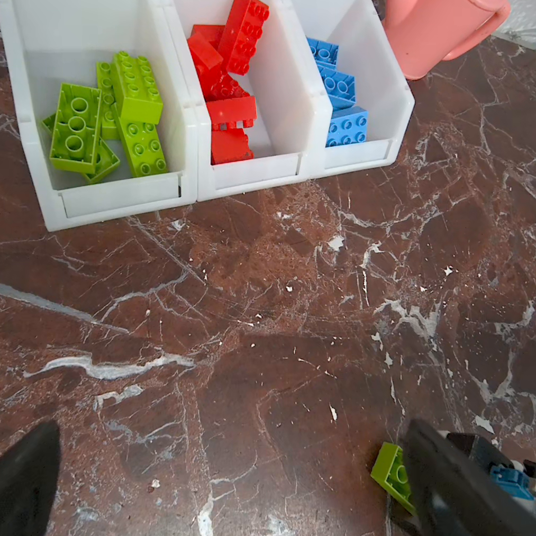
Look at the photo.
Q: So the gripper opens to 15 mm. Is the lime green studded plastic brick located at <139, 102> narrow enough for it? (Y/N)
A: N.
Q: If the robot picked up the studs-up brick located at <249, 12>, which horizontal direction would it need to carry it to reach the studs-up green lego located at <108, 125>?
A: left
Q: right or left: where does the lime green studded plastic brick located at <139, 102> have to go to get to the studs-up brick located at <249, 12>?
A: right
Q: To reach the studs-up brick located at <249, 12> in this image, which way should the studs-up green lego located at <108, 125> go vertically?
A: up
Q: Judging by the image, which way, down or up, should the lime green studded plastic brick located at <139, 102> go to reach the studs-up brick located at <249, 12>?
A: up
